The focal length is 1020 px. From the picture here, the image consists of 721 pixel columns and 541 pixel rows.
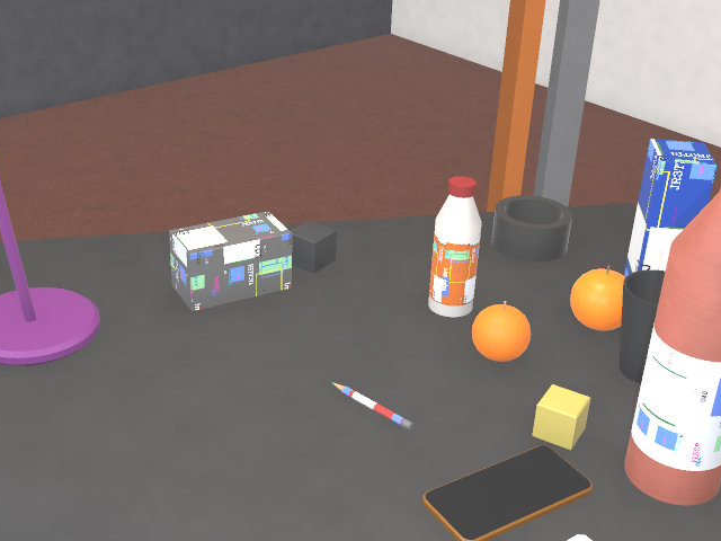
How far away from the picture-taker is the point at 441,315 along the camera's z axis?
3.882 ft

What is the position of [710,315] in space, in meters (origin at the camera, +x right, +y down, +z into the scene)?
(0.283, 0.036, 0.819)

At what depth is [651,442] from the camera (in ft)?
2.96

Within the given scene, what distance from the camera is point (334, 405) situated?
3.357ft

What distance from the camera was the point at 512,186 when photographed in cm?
267.1

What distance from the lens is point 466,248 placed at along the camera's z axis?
1139mm

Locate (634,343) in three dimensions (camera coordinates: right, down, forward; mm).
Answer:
(286, 76, 1057)

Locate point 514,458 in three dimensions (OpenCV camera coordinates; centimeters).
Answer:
(14.4, 17.5, 94.9)

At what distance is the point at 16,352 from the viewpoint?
105.2cm

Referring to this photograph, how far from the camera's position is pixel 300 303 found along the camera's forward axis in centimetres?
119.3

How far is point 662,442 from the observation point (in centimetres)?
89.1

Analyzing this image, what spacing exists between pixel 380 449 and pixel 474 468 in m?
0.09

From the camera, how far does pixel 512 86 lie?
2.56 meters

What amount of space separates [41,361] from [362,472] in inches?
14.37

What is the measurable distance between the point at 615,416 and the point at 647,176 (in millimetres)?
321

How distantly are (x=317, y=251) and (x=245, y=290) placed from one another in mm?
109

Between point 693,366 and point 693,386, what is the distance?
0.061ft
